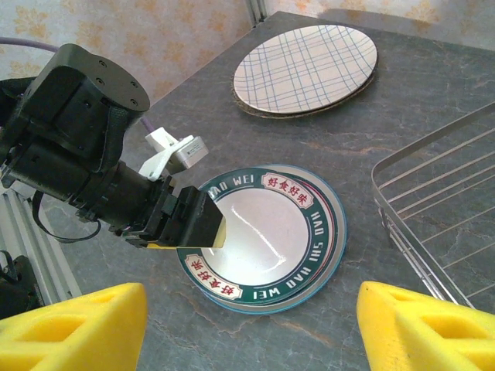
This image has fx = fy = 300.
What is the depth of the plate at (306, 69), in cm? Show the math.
True span ≈ 25.4 cm
Edge pixels: (232, 83), (377, 56)
Span in the image = √((377 - 232)² + (83 - 56)²) = 147 px
Distance from the camera = focal length × true span / span in the image = 300 × 25.4 / 147 = 51.8 cm
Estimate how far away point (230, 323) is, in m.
0.342
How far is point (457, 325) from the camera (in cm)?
7.0
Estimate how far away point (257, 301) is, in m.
0.325
